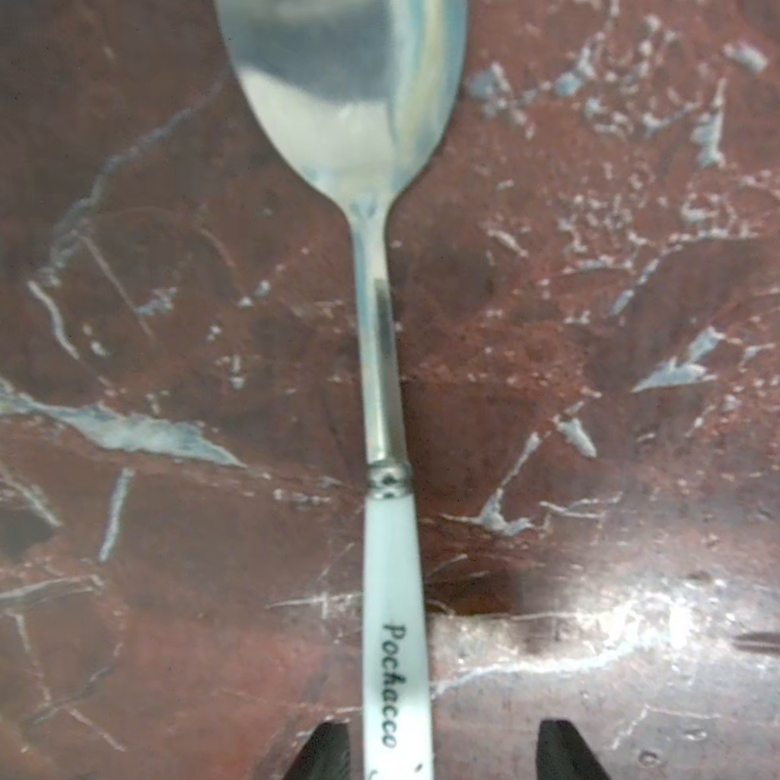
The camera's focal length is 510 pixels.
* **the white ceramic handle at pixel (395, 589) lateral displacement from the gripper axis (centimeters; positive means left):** +0.9
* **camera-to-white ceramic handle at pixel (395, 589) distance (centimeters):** 9.8
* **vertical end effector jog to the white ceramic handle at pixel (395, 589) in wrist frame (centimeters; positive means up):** +2.2
